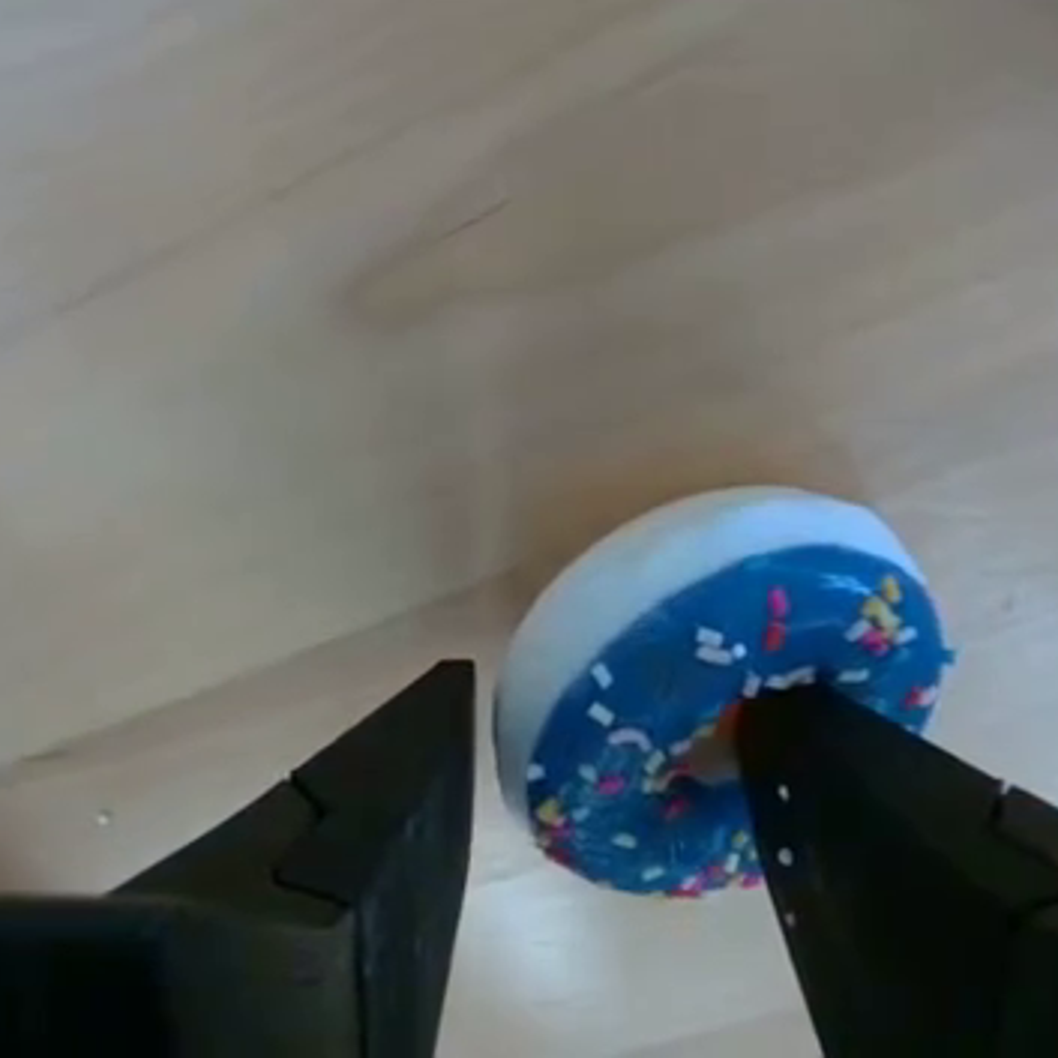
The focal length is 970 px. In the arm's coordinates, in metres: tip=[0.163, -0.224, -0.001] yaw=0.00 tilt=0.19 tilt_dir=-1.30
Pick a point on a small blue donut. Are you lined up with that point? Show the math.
Small blue donut: at (735, 717)
Spot straight below the gripper: (577, 697)
Error right in the image ≈ 0.014 m
Error up in the image ≈ 0.005 m (as if seen from straight overhead; perspective puts the point's pixel below the landing spot)
Image right, in the arm's axes = (cos(yaw), sin(yaw)) = (cos(0.00), sin(0.00)) = (1.000, 0.000)
Image up, in the arm's axes = (-sin(yaw), cos(yaw)) = (0.000, 1.000)
Move = error right × image right + error up × image up = 0.014 × (1.000, 0.000) + 0.005 × (0.000, 1.000) = (0.014, 0.005) m
Goal = tip + move = (0.163, -0.224) + (0.014, 0.005) = (0.177, -0.219) m
Distance to move = √(0.014² + 0.005²) = 0.015 m
Lined up (within 0.02 m)? 0.015 < 0.02, so yes
